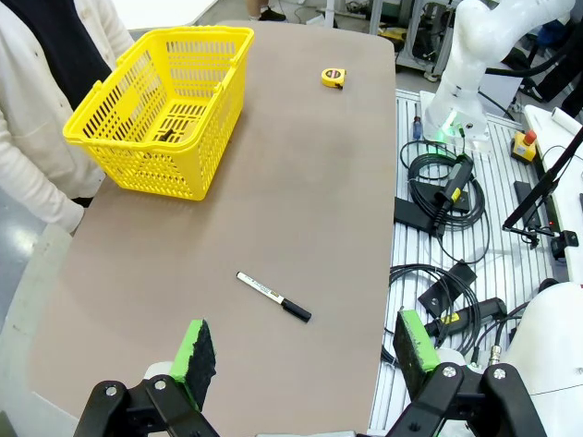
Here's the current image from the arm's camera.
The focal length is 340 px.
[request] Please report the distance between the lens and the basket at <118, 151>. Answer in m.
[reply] 0.46
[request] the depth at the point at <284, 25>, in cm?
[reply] 98
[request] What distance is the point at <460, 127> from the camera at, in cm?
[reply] 87
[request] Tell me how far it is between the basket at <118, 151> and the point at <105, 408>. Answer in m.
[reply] 0.47
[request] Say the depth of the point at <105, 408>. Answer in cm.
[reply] 8
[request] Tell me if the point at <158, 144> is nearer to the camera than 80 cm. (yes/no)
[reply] Yes.
